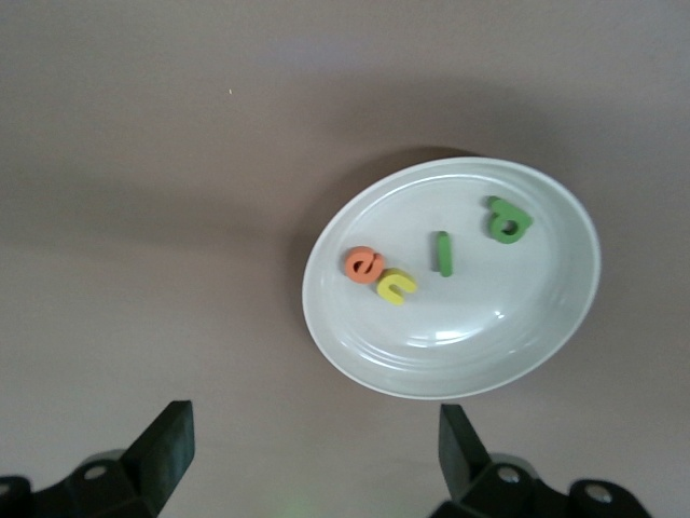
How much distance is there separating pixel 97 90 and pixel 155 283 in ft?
0.436

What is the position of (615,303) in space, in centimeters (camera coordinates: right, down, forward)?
(20.7, 3.3, 32.0)

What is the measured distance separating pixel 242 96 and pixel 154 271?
141mm

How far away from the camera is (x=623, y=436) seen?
40.3 centimetres

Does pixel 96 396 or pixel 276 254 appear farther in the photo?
pixel 96 396

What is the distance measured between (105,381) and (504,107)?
0.374m

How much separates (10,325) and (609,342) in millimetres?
479

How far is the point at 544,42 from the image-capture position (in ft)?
0.743

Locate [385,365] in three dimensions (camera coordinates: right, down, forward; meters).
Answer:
(0.030, 0.084, 0.334)

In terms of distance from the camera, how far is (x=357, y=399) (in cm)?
37.2

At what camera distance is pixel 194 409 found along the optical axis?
375mm

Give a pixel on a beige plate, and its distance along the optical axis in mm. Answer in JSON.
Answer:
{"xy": [540, 356], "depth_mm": 314}

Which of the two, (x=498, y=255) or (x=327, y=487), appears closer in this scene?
(x=498, y=255)

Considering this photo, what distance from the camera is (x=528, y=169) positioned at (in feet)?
0.769

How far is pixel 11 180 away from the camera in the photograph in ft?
0.858

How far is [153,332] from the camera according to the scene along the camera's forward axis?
0.328m

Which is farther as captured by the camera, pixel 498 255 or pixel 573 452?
pixel 573 452

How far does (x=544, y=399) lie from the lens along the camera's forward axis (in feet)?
1.228
